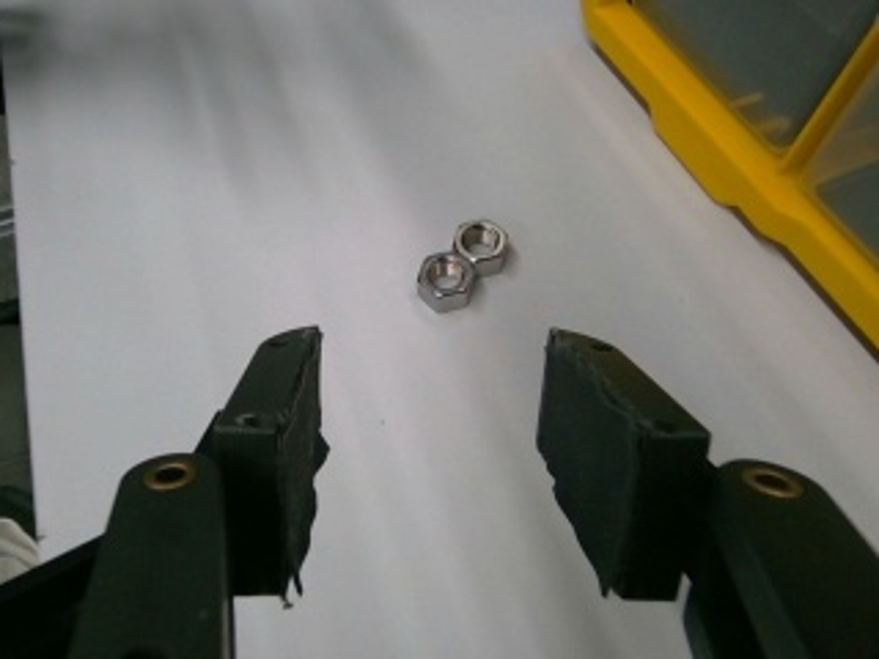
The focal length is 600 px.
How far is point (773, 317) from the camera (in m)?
0.224
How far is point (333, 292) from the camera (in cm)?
25.1
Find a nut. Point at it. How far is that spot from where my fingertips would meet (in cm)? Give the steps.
Where the fingertips would meet: pixel (421, 364), depth ≈ 11.2 cm
Nut: pixel (449, 270), depth ≈ 24.0 cm
Forward = object depth − fingertip depth = 24.0 − 11.2 = 12.8 cm
Right of the fingertips ≈ 2.1 cm
Down from the fingertips ≈ -3.0 cm
Total distance = √(forward² + right² + down²) = √(12.8² + 2.1² + (-3.0)²) = 13.3 cm
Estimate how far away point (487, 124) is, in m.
0.288
